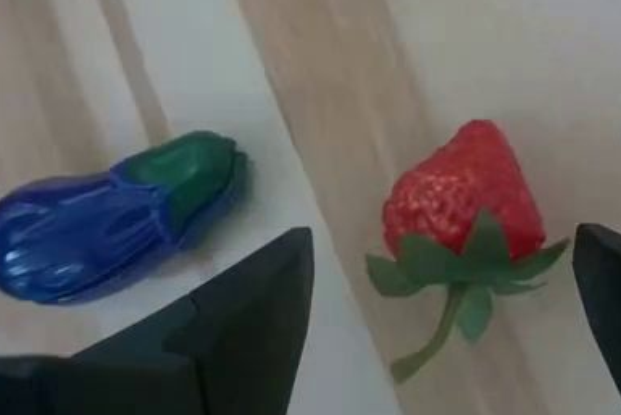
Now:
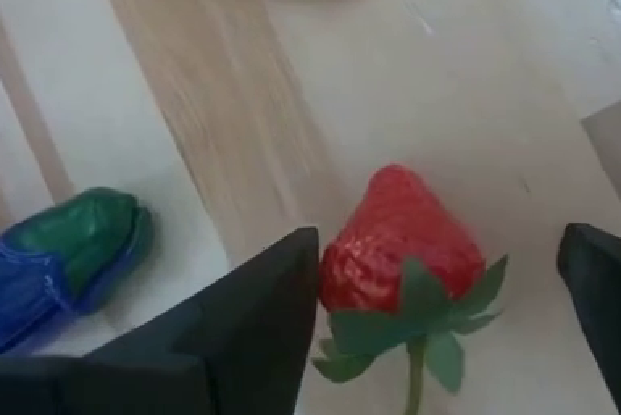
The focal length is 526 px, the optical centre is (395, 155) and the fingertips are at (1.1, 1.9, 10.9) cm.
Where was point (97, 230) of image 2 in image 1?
[198, 170]
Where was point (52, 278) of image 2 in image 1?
[158, 211]
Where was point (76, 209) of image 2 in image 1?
[179, 149]
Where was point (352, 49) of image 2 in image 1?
[456, 5]
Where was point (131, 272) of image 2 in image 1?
[226, 212]
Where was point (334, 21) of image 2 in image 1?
out of view
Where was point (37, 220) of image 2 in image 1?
[147, 156]
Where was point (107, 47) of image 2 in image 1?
out of view
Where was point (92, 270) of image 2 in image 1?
[194, 207]
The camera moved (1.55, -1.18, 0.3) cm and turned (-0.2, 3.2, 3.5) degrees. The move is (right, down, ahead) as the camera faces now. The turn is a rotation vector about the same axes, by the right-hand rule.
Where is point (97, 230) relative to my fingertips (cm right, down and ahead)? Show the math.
Match in image 1: (198, 170)
Lens distortion: small
With the camera's turn undone = (198, 170) rotated by (0.2, -3.2, -3.5) degrees = (165, 182)
Disparity in x = 165 − 97 = 68 px
Pixels from centre = 165 − 395 = -230 px
Depth = (focal length × move right − pixels from centre × move ahead) ÷ disparity = (526 × 1.55 − (-230) × 0.3) ÷ 68 = (815.3 − (-69)) ÷ 68 = 884.3 ÷ 68 = 13.0 cm
Right of the camera = (x − centre x) × depth ÷ focal length = (97 − 395) × 13.0 ÷ 526 = -7.4 cm
Down from the camera = (y − centre y) × depth ÷ focal length = (230 − 155) × 13.0 ÷ 526 = 1.9 cm
Offset = (right, down, depth) − fingertips = (-7.4, 1.9, 13.0) − (1.1, 1.9, 10.9) = (-8.5, 0.0, 2.1) cm
Is that point where the fingertips would close? no
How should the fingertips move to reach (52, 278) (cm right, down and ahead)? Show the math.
Match in image 1: (158, 211)
Lens distortion: small
With the camera's turn undone = (158, 211) rotated by (0.2, -3.2, -3.5) degrees = (126, 226)
Disparity in x = 126 − 52 = 74 px
Pixels from centre = 126 − 395 = -269 px
Depth = (focal length × move right − pixels from centre × move ahead) ÷ disparity = (526 × 1.55 − (-269) × 0.3) ÷ 74 = (815.3 − (-80.7)) ÷ 74 = 896 ÷ 74 = 12.1 cm
Right of the camera = (x − centre x) × depth ÷ focal length = (52 − 395) × 12.1 ÷ 526 = -7.9 cm
Down from the camera = (y − centre y) × depth ÷ focal length = (278 − 155) × 12.1 ÷ 526 = 2.8 cm
Offset = (right, down, depth) − fingertips = (-7.9, 2.8, 12.1) − (1.1, 1.9, 10.9) = (-9.0, 0.9, 1.2) cm
Is that point where the fingertips would close? no
